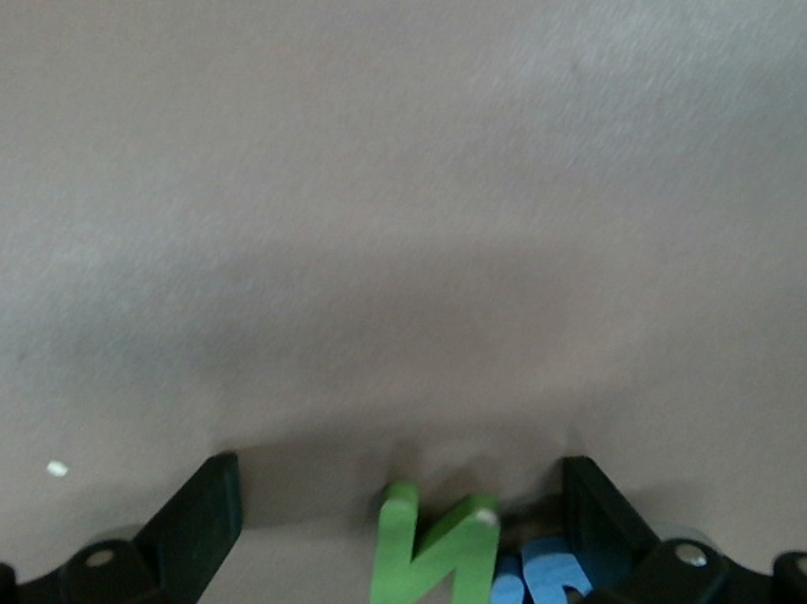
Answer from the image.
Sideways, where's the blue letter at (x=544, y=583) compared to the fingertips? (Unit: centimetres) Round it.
4 cm to the right, more or less.

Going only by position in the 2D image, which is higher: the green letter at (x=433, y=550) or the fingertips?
In the 2D image, the fingertips appear higher than the green letter at (x=433, y=550).

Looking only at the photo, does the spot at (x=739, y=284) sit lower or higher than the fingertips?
The spot at (x=739, y=284) is higher in the photo.

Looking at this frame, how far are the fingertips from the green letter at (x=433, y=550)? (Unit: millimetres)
It measures 30 mm.

